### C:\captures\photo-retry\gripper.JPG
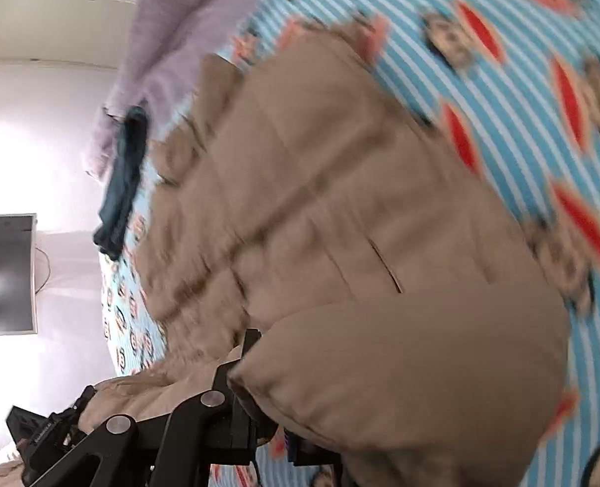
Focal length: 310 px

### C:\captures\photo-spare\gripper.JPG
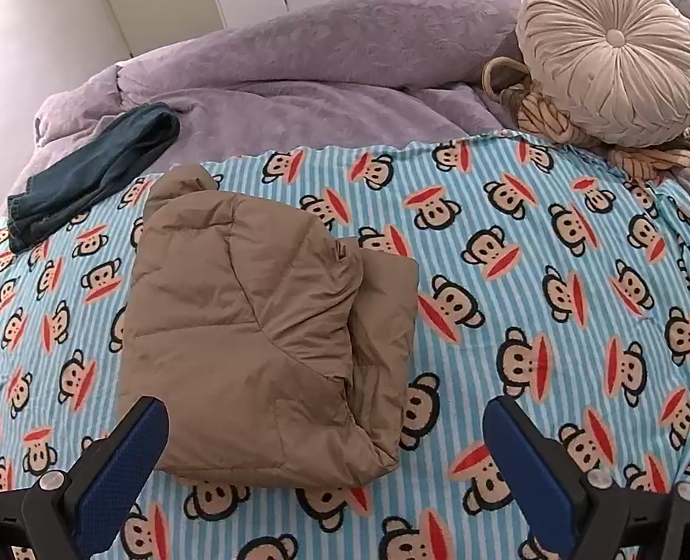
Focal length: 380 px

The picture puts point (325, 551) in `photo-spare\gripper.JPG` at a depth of 0.282 m.
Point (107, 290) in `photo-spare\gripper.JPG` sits 0.467 m from the camera.
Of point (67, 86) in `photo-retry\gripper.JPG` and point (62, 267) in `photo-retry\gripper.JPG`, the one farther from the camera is point (67, 86) in `photo-retry\gripper.JPG`.
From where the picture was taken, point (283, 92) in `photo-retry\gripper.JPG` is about 0.276 m away.
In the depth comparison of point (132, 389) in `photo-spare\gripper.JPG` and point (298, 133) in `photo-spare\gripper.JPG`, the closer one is point (132, 389) in `photo-spare\gripper.JPG`.
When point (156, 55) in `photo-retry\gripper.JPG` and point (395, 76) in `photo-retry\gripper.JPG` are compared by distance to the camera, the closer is point (395, 76) in `photo-retry\gripper.JPG`.
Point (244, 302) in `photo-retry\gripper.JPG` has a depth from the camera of 0.318 m.
